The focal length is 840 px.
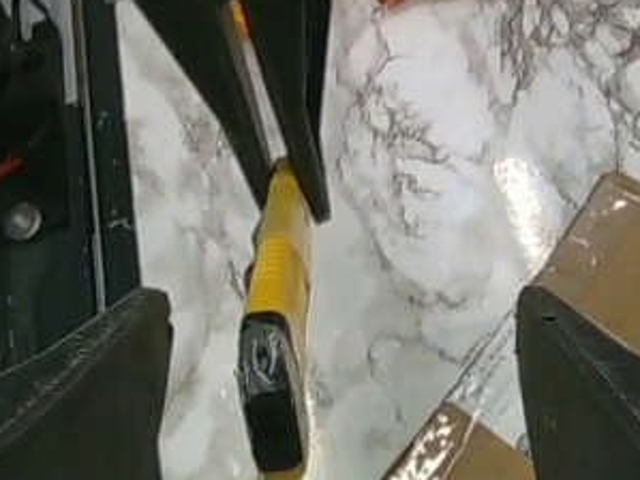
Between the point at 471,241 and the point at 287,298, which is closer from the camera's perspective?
the point at 287,298

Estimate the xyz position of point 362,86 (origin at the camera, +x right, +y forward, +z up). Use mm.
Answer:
(32, 615, 113)

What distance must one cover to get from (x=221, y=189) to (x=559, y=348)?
20.30 inches

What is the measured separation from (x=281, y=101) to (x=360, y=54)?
40.5 centimetres

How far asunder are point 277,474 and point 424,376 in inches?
14.53

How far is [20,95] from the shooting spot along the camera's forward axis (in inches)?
25.15

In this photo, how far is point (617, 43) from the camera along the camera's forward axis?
568 millimetres

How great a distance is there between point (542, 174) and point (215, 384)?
25.6cm

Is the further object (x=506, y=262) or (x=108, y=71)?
(x=108, y=71)

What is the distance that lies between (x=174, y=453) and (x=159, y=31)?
385mm

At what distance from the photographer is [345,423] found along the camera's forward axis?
526 millimetres

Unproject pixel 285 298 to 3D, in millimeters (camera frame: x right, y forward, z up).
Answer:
(-7, 179, -12)

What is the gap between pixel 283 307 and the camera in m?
0.176

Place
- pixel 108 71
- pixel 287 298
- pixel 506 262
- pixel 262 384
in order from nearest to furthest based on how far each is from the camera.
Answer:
1. pixel 262 384
2. pixel 287 298
3. pixel 506 262
4. pixel 108 71

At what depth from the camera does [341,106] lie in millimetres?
613

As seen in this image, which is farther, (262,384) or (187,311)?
(187,311)

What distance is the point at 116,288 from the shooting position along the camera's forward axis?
2.005 ft

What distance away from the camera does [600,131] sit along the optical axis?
547 millimetres

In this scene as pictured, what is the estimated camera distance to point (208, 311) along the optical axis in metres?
0.582

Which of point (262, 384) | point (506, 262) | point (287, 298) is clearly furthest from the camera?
point (506, 262)

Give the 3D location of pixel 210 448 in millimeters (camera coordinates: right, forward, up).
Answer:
(-68, 546, -132)

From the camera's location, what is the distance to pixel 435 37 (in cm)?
61.2

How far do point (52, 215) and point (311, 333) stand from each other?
228 millimetres
